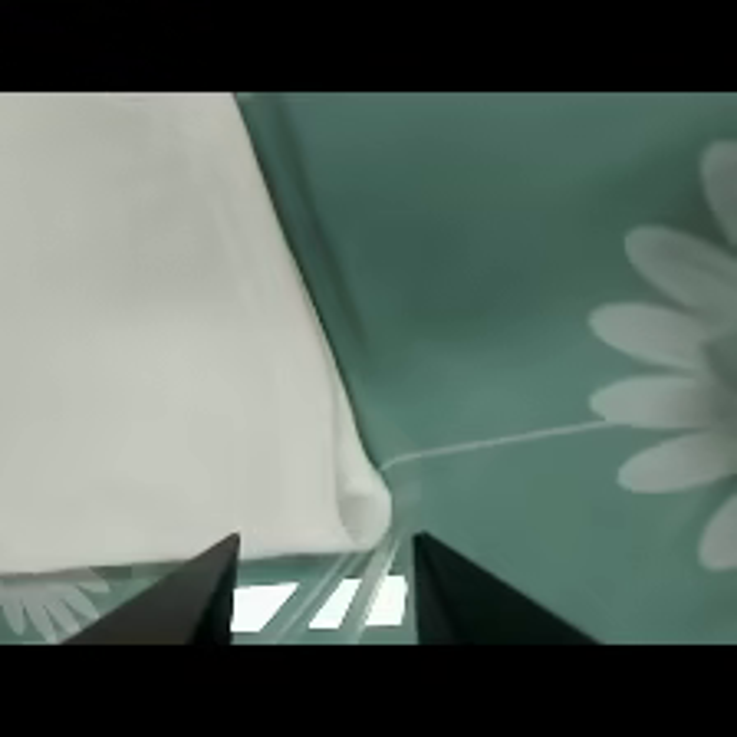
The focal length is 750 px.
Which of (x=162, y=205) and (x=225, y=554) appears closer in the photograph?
(x=225, y=554)

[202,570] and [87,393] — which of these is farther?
[87,393]

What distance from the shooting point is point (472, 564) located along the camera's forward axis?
0.570ft

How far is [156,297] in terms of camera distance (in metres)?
0.268

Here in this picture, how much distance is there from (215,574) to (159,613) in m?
0.024

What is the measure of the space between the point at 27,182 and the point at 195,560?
17.0cm

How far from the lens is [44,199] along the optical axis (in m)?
0.272

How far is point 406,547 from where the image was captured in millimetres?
273

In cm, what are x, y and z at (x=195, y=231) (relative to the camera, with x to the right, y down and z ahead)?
(-4.1, -5.9, 24.9)

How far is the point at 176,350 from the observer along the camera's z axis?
27.2 centimetres

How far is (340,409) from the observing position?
0.253 meters

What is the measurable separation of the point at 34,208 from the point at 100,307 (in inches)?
1.65

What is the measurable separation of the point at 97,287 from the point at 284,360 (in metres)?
0.080

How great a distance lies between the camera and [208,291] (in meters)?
0.257

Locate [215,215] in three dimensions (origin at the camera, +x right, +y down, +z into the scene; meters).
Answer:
(-0.034, -0.063, 0.243)

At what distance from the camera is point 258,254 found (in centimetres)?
24.3

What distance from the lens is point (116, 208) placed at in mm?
260

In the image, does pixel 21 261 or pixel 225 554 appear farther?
pixel 21 261

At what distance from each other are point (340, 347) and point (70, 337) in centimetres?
11.1

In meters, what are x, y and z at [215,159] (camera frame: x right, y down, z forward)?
(-0.033, -0.078, 0.235)

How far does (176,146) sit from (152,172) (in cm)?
1.3
